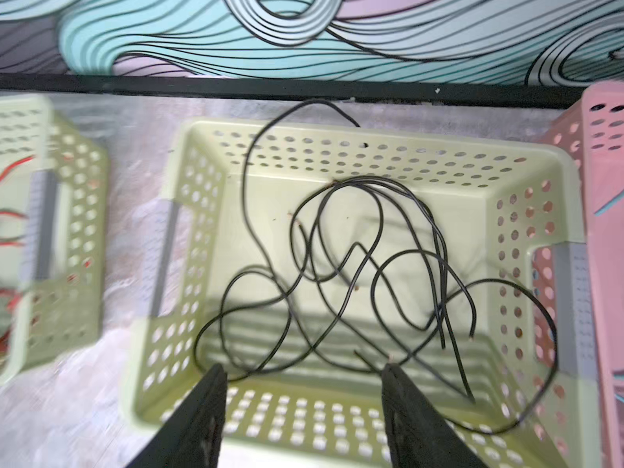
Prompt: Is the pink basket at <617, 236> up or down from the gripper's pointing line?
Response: Down.

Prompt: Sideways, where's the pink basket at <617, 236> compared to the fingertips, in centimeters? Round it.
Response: Right by 30 cm.

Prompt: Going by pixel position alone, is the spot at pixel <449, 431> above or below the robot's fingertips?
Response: Below.

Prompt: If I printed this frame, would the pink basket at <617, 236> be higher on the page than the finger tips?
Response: Yes.

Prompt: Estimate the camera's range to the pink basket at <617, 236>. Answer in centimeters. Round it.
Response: 25 cm.

